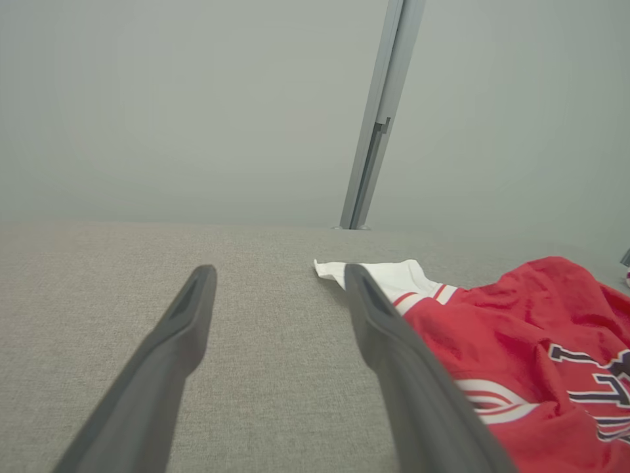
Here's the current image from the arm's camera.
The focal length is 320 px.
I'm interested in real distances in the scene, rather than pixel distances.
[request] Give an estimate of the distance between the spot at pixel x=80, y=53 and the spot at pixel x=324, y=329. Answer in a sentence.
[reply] Measured point to point, the spot at pixel x=80, y=53 and the spot at pixel x=324, y=329 are 62.0 centimetres apart.
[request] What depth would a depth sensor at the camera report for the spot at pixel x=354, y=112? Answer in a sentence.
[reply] The camera is separated from the spot at pixel x=354, y=112 by 70.0 centimetres.
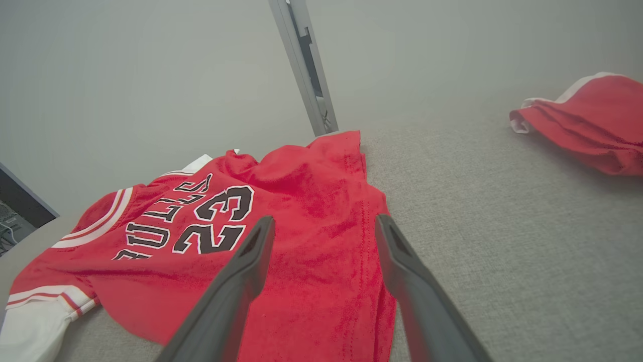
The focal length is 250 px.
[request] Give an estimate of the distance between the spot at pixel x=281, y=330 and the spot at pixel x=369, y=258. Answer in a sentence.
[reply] Measured point to point, the spot at pixel x=281, y=330 and the spot at pixel x=369, y=258 are 7.2 centimetres apart.
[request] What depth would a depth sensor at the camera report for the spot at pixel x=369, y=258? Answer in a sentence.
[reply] The camera is separated from the spot at pixel x=369, y=258 by 16.8 centimetres.
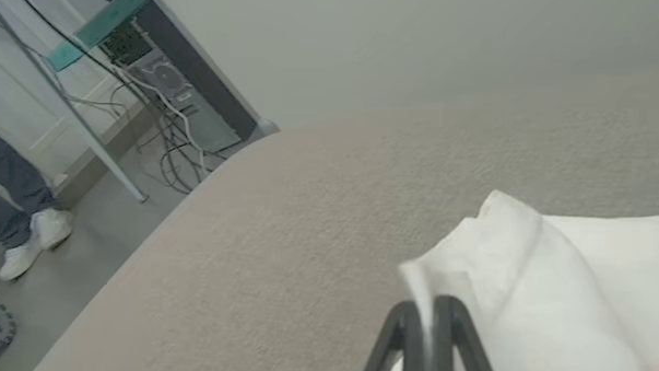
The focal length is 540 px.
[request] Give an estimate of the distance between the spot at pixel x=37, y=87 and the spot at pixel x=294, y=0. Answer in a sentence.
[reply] Measured point to point, the spot at pixel x=37, y=87 and the spot at pixel x=294, y=0 are 209.2 centimetres apart.
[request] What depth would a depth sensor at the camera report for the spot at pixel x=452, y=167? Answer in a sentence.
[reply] The camera is separated from the spot at pixel x=452, y=167 by 33.1 centimetres.
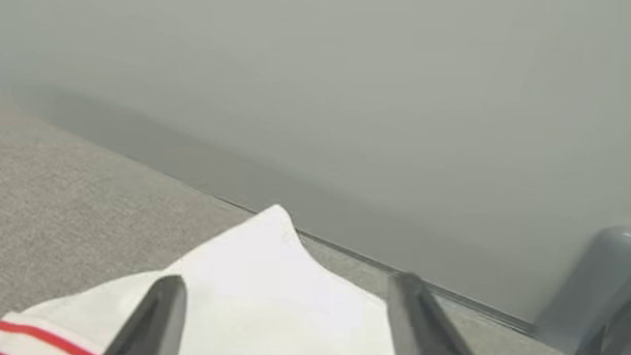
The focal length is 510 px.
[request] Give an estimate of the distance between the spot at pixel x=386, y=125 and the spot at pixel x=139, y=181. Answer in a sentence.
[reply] Measured point to point, the spot at pixel x=386, y=125 and the spot at pixel x=139, y=181 are 27.4 centimetres apart.
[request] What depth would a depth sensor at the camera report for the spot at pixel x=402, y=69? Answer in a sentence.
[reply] The camera is separated from the spot at pixel x=402, y=69 by 42.6 centimetres.
